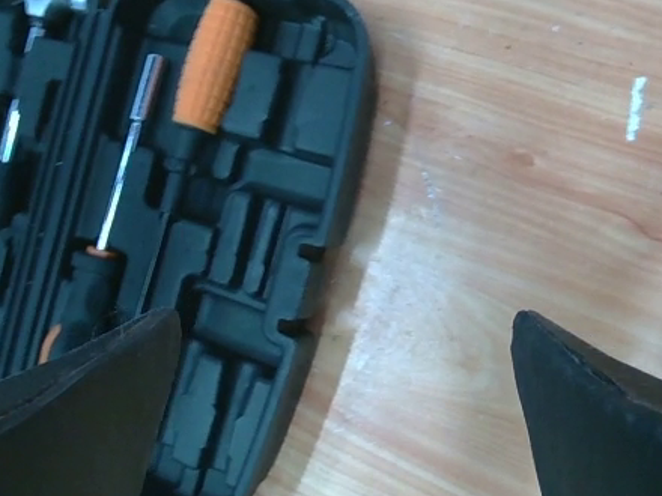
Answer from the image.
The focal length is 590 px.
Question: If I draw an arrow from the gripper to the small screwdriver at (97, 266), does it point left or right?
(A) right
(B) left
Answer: (B) left

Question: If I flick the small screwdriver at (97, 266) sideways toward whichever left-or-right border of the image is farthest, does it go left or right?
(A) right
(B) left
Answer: (A) right

